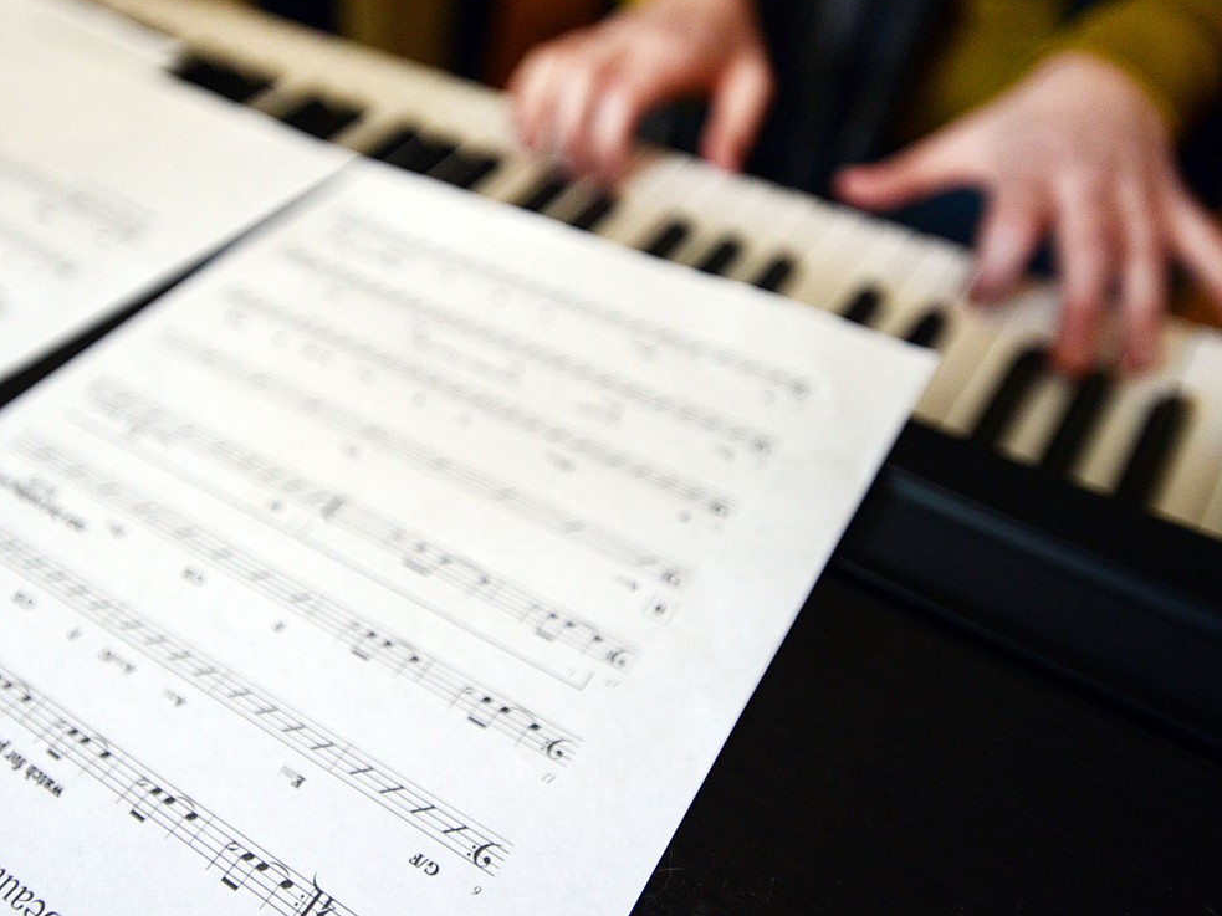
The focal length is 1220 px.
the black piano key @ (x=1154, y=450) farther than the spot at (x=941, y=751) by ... 11.4 cm
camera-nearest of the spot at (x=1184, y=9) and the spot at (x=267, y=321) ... The spot at (x=267, y=321)
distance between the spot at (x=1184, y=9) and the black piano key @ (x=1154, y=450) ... 43.3 cm
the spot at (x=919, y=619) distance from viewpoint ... 48.0 cm
